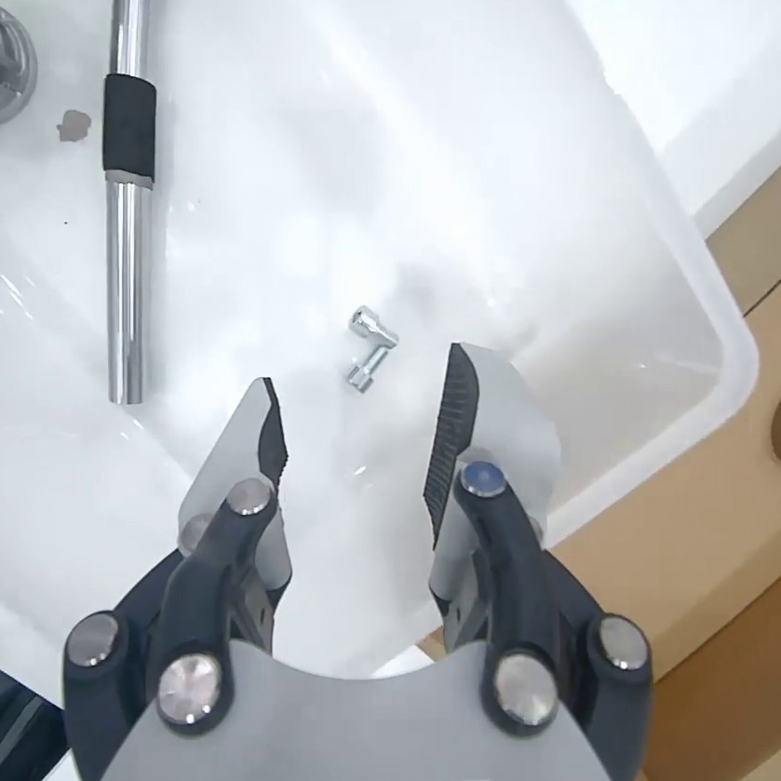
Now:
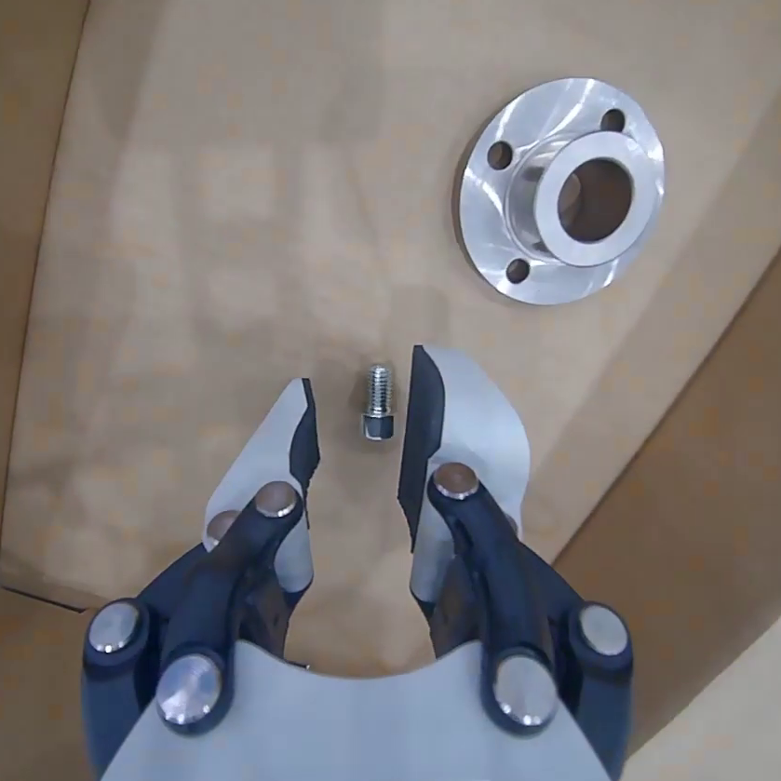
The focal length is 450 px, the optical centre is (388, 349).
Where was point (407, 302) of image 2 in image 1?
[748, 432]
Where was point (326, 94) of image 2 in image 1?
[770, 324]
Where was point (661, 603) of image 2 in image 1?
out of view
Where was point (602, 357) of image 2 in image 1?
out of view
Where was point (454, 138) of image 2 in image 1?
out of view
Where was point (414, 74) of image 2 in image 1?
out of view
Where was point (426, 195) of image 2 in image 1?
out of view
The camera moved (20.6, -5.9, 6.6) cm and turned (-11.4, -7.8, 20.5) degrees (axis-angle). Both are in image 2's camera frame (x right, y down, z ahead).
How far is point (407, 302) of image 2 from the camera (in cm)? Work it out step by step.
Match in image 1: (748, 432)
Lens distortion: too large to triangulate
Depth ≈ 13.0 cm
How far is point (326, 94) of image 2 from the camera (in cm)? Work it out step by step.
Match in image 1: (770, 324)
Lens distortion: too large to triangulate
Depth ≈ 10.8 cm
